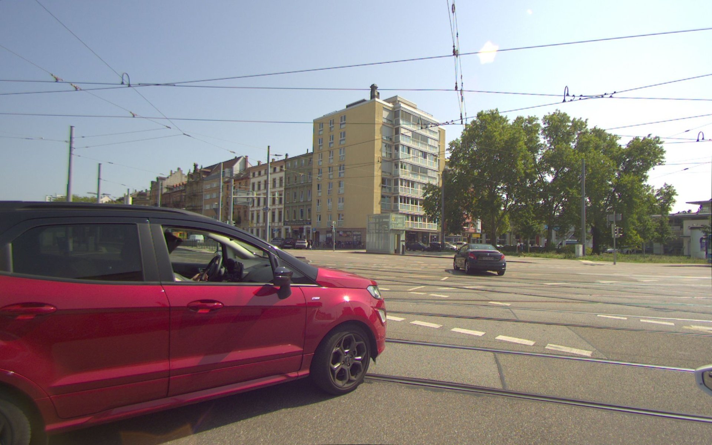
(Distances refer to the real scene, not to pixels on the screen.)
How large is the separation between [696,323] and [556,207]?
2313 inches

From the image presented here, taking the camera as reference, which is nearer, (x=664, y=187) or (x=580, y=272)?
(x=580, y=272)

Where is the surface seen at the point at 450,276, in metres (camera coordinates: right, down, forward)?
(3.52, 1.89, 14.02)

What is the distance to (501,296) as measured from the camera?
9115 mm

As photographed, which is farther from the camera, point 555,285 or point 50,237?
point 555,285

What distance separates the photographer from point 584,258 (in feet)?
111

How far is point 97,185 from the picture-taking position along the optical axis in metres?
31.5

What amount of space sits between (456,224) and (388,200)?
14.6m

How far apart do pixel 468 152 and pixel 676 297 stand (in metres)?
46.4

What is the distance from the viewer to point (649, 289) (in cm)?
1140

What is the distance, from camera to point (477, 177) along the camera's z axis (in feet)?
165

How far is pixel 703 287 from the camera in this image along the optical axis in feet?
39.2

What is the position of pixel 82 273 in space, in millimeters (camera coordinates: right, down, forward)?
(-1954, 325, 2587)

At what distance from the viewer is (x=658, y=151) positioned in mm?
51588

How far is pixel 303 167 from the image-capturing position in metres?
69.7

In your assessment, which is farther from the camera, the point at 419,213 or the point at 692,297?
the point at 419,213

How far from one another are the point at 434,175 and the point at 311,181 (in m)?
22.5

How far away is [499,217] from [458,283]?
1868 inches

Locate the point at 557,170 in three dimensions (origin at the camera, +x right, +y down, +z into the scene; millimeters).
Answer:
(30795, -8125, 56607)

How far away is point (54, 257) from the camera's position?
2.23 meters

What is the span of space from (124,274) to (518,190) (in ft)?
168

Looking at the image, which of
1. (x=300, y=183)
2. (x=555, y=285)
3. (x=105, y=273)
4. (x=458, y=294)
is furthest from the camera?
(x=300, y=183)

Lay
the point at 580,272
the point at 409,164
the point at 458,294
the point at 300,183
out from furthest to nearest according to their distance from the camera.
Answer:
1. the point at 300,183
2. the point at 409,164
3. the point at 580,272
4. the point at 458,294
